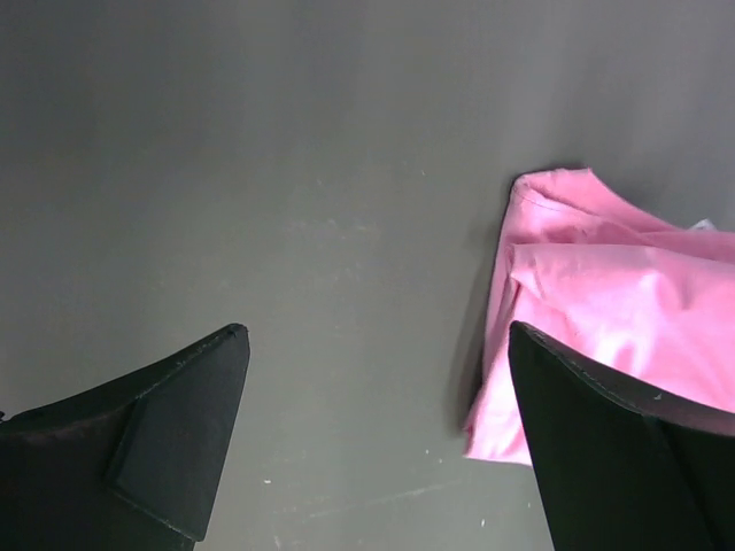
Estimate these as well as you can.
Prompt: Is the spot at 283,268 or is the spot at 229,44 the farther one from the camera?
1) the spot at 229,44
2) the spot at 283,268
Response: 2

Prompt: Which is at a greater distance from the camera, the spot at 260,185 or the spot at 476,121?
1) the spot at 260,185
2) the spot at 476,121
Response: 2

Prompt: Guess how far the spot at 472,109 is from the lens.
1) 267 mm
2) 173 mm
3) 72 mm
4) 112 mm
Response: 1

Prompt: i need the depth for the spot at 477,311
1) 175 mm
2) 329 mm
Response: 2

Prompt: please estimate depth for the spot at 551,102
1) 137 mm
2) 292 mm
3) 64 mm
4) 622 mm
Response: 2

